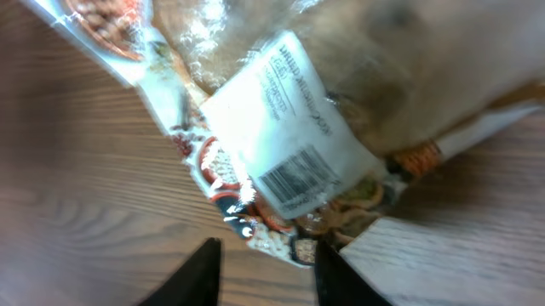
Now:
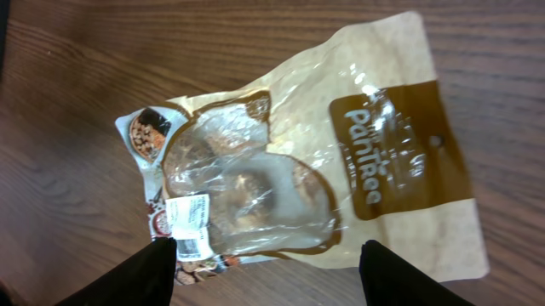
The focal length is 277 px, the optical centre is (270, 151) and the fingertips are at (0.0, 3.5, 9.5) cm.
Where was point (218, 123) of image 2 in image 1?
out of view
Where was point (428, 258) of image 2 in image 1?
out of view
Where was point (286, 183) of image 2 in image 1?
out of view
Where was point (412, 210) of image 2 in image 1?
out of view
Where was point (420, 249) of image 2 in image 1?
out of view
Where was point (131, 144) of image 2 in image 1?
[88, 33]
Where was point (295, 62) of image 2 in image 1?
out of view
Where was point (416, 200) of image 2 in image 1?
out of view
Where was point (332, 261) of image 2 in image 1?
out of view
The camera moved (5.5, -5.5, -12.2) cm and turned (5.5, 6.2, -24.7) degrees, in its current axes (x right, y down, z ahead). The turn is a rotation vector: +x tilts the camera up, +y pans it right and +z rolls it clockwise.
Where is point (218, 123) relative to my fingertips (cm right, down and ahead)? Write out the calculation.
Match in image 1: out of view, so can't triangulate
Depth ≈ 19.3 cm
Right of the camera = (x - centre x) · depth / focal length = (218 - 270) · 19.3 / 277 = -3.6 cm
Down from the camera = (y - centre y) · depth / focal length = (123 - 151) · 19.3 / 277 = -2.0 cm
From the fingertips = (right, down, depth) - fingertips = (-3.6, -2.0, 19.3) - (0.0, 3.5, 9.5) = (-3.6, -5.5, 9.8) cm
Between the fingers? no
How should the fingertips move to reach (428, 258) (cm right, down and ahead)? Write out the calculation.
Match in image 1: out of view, so can't triangulate
Depth ≈ 14.9 cm
Right of the camera = (x - centre x) · depth / focal length = (428 - 270) · 14.9 / 277 = 8.5 cm
Down from the camera = (y - centre y) · depth / focal length = (258 - 151) · 14.9 / 277 = 5.8 cm
From the fingertips = (right, down, depth) - fingertips = (8.5, 5.8, 14.9) - (0.0, 3.5, 9.5) = (8.5, 2.3, 5.4) cm
Between the fingers? no
